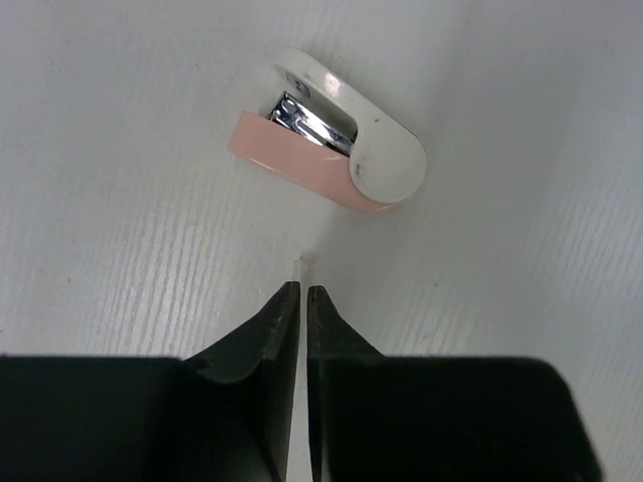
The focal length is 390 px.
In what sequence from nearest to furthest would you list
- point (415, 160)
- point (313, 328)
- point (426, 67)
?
point (313, 328) < point (415, 160) < point (426, 67)

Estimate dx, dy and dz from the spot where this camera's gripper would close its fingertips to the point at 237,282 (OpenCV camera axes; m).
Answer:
(-0.027, -0.003, 0.008)

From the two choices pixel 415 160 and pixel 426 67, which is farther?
pixel 426 67

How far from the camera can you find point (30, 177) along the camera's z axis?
0.492ft

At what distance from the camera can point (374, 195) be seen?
13.0 centimetres

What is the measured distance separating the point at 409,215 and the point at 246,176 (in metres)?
0.066

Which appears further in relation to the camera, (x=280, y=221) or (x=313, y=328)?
(x=280, y=221)

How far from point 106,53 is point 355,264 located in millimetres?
123

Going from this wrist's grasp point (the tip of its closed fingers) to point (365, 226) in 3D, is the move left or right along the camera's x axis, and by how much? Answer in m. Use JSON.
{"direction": "right", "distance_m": 0.024}

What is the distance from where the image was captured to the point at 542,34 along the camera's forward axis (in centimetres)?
14.9

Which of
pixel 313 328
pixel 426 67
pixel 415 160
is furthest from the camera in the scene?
pixel 426 67

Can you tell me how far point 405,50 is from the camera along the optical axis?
14.8cm

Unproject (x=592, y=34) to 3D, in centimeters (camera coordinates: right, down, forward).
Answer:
(10.6, -8.2, 14.9)

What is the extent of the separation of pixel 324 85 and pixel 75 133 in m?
0.097

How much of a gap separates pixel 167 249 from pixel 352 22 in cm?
11.2

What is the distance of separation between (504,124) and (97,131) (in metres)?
0.157

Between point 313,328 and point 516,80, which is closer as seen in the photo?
point 313,328

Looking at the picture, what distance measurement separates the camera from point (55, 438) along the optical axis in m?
0.030

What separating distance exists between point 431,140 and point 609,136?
0.072 metres

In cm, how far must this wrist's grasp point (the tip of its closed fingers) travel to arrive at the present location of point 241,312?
2.9

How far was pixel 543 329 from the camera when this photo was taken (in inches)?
6.46

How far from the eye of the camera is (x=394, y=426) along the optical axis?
0.101 feet

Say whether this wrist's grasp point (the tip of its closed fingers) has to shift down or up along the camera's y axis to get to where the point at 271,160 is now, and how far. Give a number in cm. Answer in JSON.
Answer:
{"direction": "up", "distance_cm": 4.6}

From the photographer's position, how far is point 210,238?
0.509ft

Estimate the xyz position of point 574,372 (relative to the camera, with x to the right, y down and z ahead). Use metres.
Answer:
(0.110, 0.054, 0.167)

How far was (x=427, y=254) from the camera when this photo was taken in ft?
0.519

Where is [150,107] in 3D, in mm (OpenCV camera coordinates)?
(-63, -53, 148)
